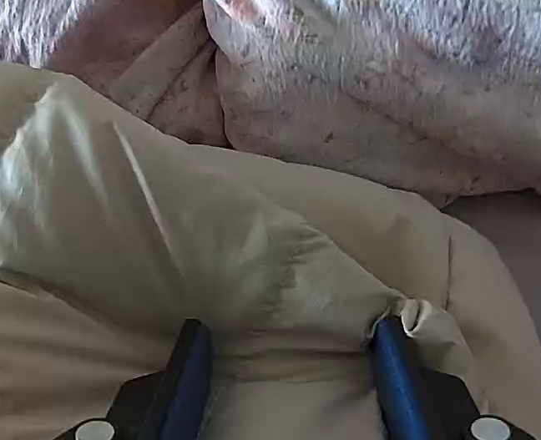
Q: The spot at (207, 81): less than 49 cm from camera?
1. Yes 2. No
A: 1
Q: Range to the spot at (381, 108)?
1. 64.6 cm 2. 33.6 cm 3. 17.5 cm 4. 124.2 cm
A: 3
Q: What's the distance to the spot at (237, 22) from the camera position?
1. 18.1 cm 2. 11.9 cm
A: 1
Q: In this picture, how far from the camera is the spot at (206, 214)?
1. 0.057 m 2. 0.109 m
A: 2
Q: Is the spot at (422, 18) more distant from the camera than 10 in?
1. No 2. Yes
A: 1
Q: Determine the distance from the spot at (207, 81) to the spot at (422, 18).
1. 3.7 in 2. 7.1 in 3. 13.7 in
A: 1
